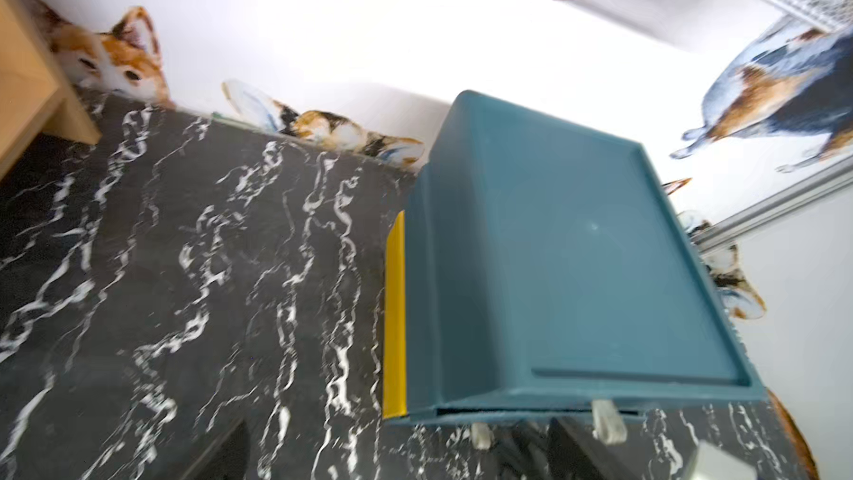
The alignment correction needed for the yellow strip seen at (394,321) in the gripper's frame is 0.6 centimetres left and 11.7 centimetres down.
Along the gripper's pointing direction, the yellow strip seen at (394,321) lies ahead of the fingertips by 20.0 centimetres.
